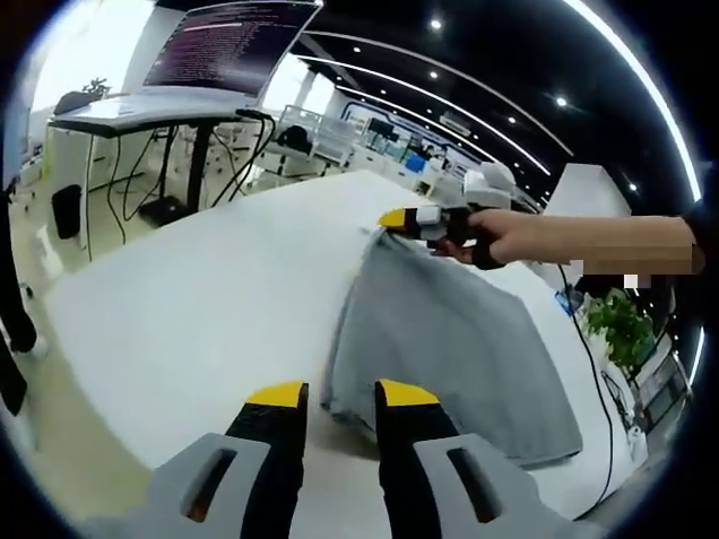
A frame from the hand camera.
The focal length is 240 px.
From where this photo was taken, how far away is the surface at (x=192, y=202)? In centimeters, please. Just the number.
47
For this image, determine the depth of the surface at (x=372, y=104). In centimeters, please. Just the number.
554
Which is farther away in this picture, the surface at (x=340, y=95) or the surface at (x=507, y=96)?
surface at (x=340, y=95)
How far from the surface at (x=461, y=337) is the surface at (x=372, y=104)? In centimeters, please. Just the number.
708
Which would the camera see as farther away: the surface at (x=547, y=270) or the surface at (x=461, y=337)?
surface at (x=547, y=270)
